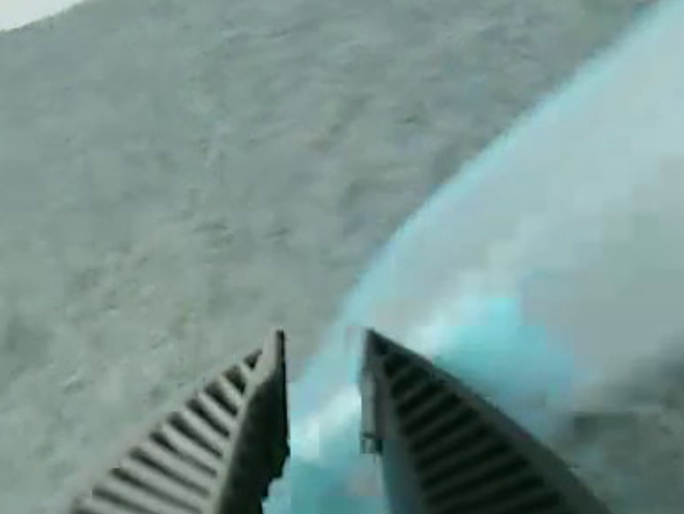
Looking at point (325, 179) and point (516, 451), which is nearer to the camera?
point (516, 451)

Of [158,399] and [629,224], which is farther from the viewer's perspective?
[158,399]

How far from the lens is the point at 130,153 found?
0.31 meters

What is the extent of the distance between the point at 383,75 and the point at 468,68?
0.03m

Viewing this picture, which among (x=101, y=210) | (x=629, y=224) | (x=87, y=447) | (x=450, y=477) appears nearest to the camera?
(x=450, y=477)

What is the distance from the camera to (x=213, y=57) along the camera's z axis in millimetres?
341

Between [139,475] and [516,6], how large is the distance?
0.25 m

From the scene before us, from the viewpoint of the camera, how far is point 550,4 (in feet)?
0.96

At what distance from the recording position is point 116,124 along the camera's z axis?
33.0 centimetres

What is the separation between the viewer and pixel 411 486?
9.6 cm

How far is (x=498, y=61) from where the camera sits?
0.28 meters

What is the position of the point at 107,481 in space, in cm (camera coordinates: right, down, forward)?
(-2.7, 2.6, 9.4)

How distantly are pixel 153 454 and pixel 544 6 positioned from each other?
9.75 inches

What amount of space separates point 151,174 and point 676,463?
0.20m

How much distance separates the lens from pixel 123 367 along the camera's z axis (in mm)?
249

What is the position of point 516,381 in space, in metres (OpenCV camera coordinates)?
(0.032, 0.023, 0.145)

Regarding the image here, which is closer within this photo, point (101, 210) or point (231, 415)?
point (231, 415)

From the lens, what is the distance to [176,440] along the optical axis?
100mm

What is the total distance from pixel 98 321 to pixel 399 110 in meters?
0.12

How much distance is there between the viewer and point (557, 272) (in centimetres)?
14.3

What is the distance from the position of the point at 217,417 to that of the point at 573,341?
71 millimetres

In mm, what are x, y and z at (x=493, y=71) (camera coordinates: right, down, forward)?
(54, -66, 279)

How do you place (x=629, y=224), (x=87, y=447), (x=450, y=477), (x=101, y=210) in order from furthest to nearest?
(x=101, y=210) > (x=87, y=447) > (x=629, y=224) > (x=450, y=477)
